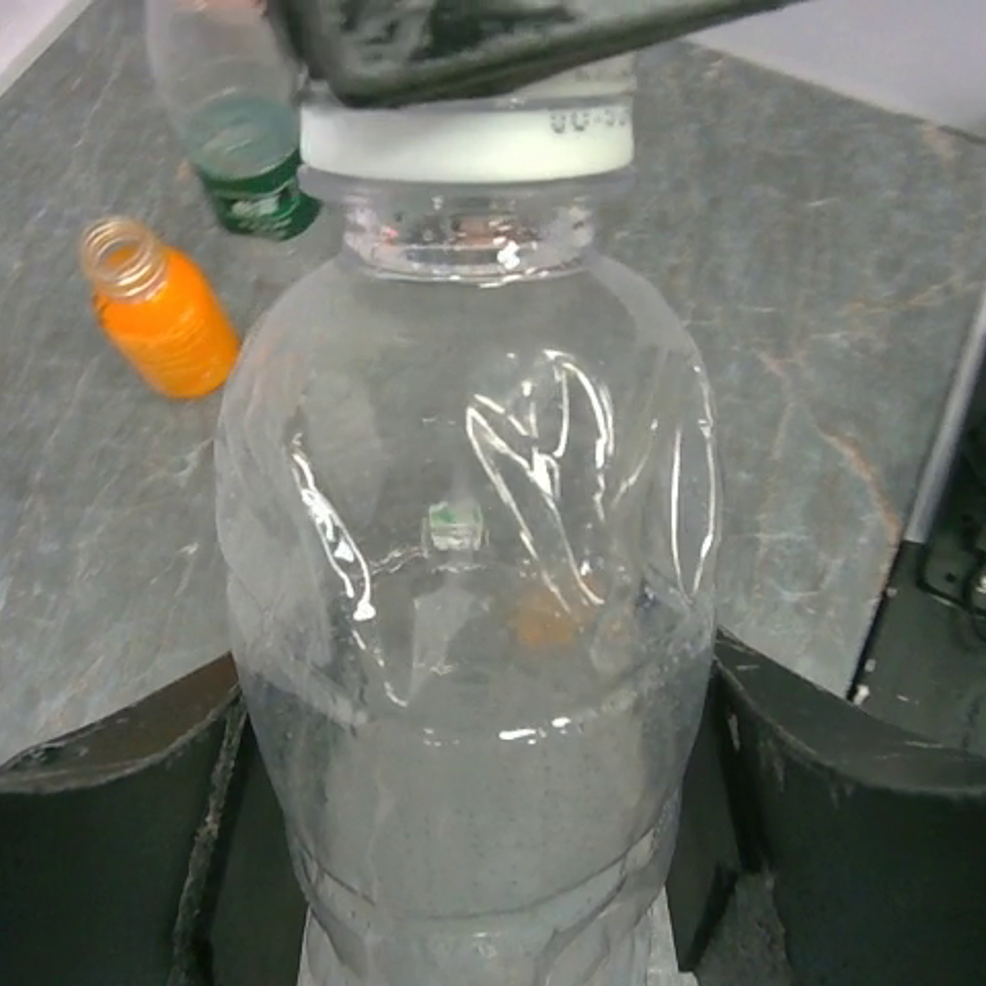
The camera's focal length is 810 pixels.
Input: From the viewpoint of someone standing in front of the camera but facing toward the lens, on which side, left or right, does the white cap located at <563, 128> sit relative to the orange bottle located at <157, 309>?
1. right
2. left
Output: 2
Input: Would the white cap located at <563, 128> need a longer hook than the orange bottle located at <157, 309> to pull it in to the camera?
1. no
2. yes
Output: 1
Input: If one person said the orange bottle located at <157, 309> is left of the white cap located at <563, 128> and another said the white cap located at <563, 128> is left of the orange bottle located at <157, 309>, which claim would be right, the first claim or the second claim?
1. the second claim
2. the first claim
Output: 2
